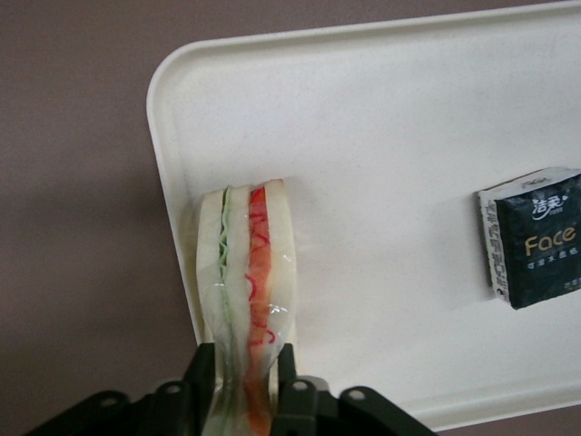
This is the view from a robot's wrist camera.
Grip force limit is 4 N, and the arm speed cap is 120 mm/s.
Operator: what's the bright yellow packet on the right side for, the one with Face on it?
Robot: It's not yellow, the packet is dark with white edges; looks like tissues.
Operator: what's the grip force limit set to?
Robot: 4 N
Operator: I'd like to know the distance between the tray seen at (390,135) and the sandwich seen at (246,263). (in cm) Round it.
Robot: 12 cm.
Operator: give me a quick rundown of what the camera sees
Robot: A white tray with rounded corners sits on a brownish surface. A clear-wrapped sandwich is at the black gripper jaws near the tray's left side, and a dark packet with "Face" printed on it lies on the right side of the tray.
